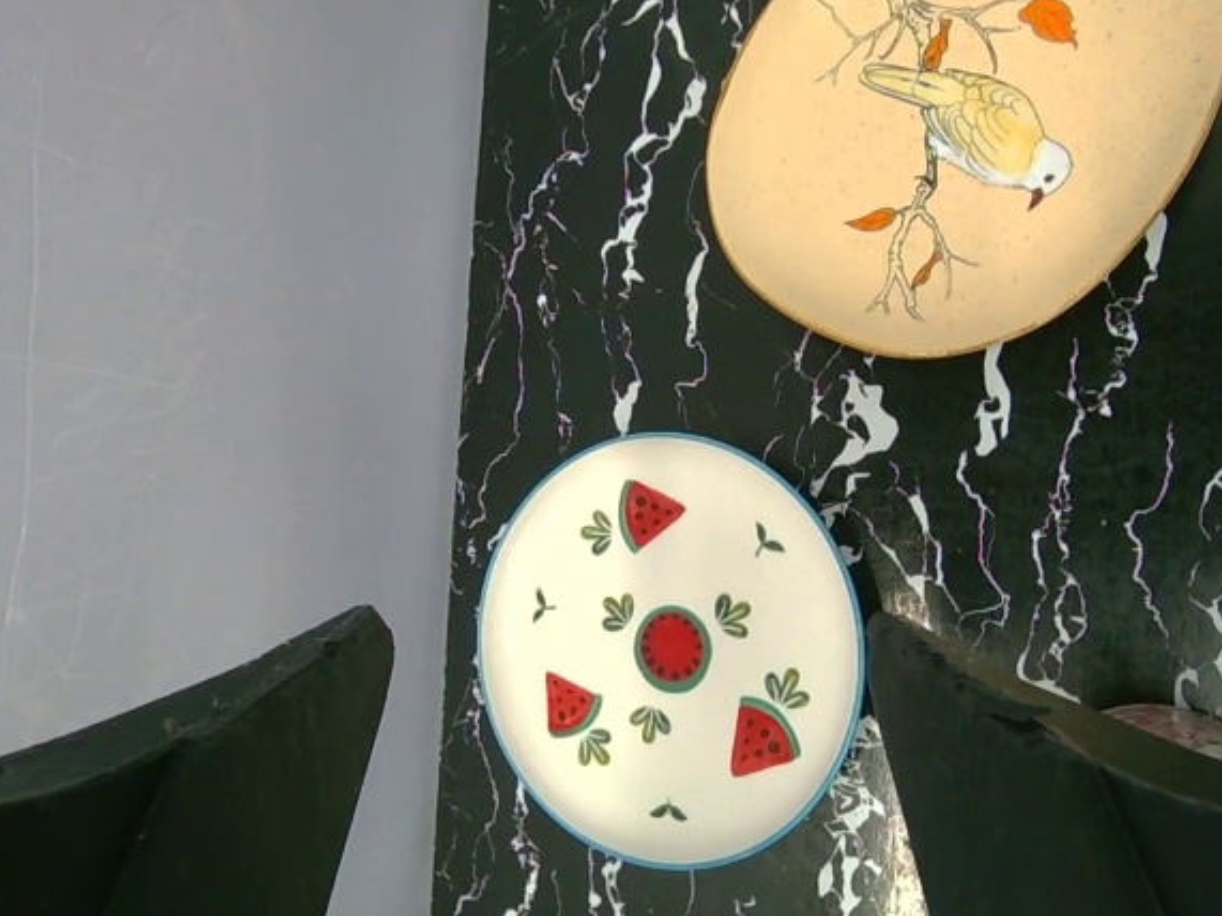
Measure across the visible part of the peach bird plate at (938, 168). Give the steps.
True size ≈ 19.0 cm
Edges: (709, 176), (1184, 176)
Apparent size = 1184 - 709 = 475 px
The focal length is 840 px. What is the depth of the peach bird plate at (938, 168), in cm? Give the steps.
Depth = focal length × true size / apparent size = 840 × 19.0 / 475 = 33.6 cm
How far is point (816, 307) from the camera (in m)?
0.363
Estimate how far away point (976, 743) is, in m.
0.103
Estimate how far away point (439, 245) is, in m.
0.492
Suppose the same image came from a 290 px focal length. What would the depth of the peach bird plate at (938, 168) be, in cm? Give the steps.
Depth = focal length × true size / apparent size = 290 × 19.0 / 475 = 11.6 cm
